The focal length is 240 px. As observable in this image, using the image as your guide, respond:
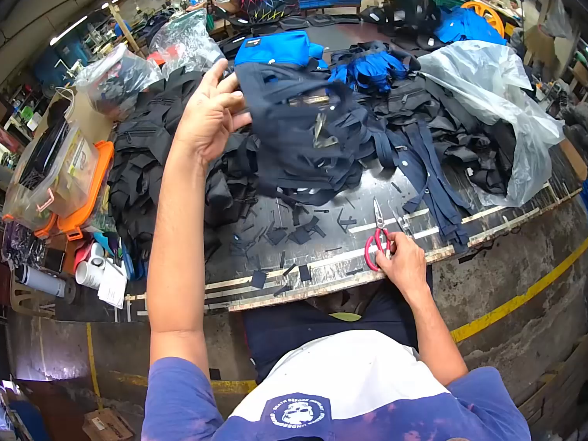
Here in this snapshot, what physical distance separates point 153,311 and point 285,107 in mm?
353

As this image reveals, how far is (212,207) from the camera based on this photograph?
1.832 feet

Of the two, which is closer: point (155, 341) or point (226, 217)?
point (155, 341)

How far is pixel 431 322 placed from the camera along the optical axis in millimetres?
374

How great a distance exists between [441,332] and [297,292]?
329mm

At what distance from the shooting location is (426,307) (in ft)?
1.274

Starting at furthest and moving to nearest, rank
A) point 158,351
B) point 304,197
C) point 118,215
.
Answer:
point 118,215, point 304,197, point 158,351

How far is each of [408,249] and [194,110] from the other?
17.70 inches

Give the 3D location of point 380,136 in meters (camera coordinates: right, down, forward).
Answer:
(0.238, -0.233, 0.595)

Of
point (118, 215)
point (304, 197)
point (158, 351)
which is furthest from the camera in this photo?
point (118, 215)

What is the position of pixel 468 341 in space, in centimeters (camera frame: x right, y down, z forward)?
(97.5, 66.7, 92.7)

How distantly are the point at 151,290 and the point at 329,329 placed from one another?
439mm

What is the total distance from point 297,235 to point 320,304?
677 mm

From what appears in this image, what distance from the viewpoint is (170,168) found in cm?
26.3

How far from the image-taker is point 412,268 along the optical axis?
1.405 ft

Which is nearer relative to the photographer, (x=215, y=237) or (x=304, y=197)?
(x=304, y=197)

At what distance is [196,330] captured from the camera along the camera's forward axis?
310 millimetres

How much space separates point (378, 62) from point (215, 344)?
154.9 centimetres

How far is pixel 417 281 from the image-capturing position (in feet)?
1.375

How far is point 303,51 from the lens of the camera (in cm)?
65.6

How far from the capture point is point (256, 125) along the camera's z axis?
13.20 inches

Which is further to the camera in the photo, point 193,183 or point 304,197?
point 304,197

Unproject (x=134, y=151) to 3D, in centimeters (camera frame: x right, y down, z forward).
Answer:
(-41.1, -18.1, 49.4)
